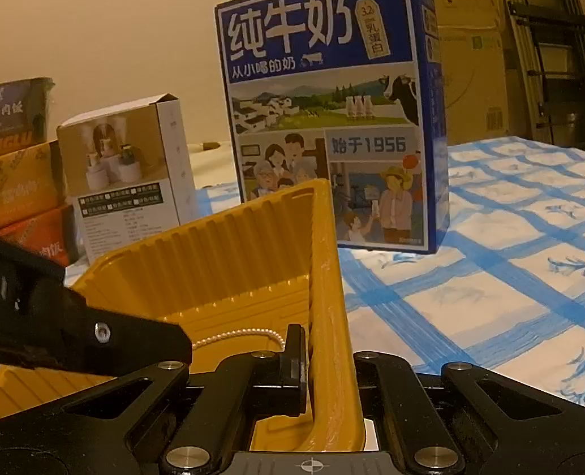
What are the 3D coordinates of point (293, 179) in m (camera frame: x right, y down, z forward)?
(0.001, -0.063, 0.456)

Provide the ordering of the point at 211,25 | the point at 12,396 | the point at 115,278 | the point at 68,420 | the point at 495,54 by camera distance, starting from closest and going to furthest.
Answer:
the point at 68,420, the point at 12,396, the point at 115,278, the point at 495,54, the point at 211,25

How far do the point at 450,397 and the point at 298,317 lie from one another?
0.194 m

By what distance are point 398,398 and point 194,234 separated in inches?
10.66

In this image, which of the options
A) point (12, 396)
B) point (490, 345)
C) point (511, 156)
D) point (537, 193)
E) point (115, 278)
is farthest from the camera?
point (511, 156)

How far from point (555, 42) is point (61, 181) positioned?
1689 mm

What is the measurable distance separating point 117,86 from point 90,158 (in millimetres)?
841

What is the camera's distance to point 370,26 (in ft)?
1.163

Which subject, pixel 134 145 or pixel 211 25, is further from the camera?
pixel 211 25

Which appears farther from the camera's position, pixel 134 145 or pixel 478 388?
pixel 134 145

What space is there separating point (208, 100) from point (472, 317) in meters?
1.136

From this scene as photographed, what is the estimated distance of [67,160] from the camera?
1.493ft

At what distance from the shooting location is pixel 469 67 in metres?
0.841

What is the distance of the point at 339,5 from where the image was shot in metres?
0.359

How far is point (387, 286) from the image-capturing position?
1.175 feet

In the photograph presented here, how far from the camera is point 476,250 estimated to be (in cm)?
39.4

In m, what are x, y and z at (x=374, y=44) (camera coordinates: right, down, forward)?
(0.075, -0.180, 0.360)

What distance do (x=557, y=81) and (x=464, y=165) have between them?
103.8 centimetres

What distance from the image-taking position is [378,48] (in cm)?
35.9

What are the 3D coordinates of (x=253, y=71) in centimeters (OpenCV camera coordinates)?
(-4.4, -17.9, 43.1)

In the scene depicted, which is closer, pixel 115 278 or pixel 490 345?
pixel 490 345

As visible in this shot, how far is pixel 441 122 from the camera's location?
398mm

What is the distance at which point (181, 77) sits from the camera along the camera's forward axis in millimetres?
1197
